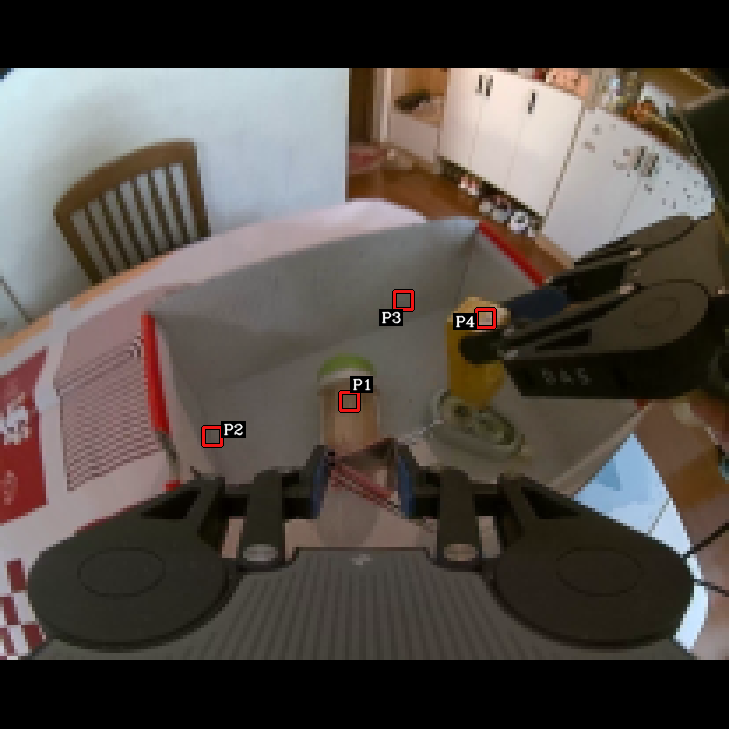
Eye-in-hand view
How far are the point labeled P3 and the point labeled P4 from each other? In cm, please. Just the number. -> 13.4
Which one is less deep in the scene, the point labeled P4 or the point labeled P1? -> point labeled P4
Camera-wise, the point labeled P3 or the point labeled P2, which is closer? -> point labeled P2
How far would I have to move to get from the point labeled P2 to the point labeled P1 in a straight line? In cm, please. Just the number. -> 12.0
